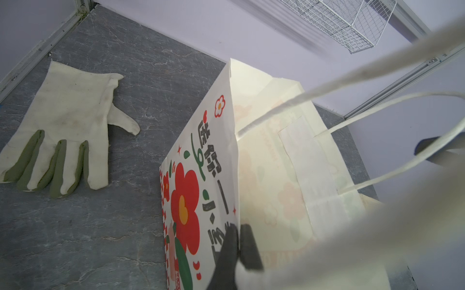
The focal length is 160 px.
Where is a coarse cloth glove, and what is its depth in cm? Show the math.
Position in the image: (68, 113)
Edges: (44, 187), (108, 73)
Size in the image = sqrt((108 - 44)**2 + (187 - 73)**2) = 131 px
Real size ~ 24.4 cm
Depth = focal length * real size / size in the image = 160 * 24.4 / 131 = 29.8 cm
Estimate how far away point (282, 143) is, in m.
0.195
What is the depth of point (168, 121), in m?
0.402
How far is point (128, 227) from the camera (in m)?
0.278
